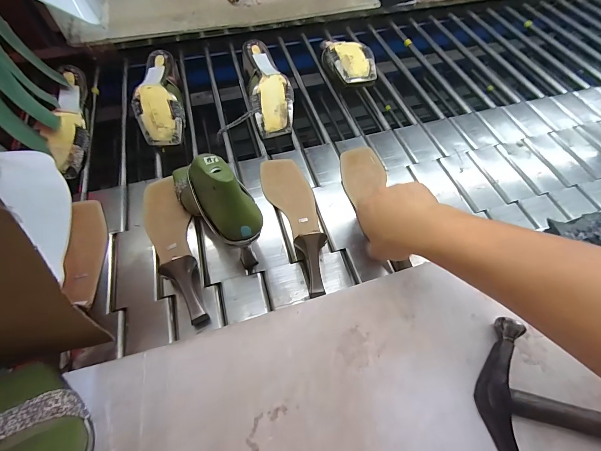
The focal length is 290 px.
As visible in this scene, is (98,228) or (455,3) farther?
(455,3)

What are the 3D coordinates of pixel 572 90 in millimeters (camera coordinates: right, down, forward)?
(621, -307, 670)

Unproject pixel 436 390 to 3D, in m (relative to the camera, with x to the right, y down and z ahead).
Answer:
(0.144, 0.174, 0.310)

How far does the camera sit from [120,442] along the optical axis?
0.280 metres

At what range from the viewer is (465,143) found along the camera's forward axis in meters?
0.576

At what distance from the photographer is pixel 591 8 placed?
3.016 ft

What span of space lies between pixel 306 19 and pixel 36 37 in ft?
2.015

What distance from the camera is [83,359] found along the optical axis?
37.8 cm

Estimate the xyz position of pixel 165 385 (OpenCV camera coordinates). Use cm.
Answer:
(-14.0, 16.7, 30.6)

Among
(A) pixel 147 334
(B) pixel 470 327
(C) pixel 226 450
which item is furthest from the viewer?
(A) pixel 147 334

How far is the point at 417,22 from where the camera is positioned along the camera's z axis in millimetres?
825

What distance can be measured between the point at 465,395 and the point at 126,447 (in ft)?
1.117

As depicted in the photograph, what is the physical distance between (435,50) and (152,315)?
2.861 ft

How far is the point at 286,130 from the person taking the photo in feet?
1.881

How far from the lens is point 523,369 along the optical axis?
12.85 inches

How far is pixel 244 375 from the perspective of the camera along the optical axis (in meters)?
0.316

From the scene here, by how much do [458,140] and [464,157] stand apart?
0.046 m

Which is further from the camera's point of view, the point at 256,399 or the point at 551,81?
the point at 551,81

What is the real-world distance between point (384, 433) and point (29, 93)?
26.85 inches

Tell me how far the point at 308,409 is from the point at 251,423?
58 millimetres

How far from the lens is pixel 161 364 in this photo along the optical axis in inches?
12.43

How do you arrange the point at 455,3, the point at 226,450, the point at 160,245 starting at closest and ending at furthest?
the point at 226,450 < the point at 160,245 < the point at 455,3

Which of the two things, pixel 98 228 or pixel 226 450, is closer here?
pixel 226 450
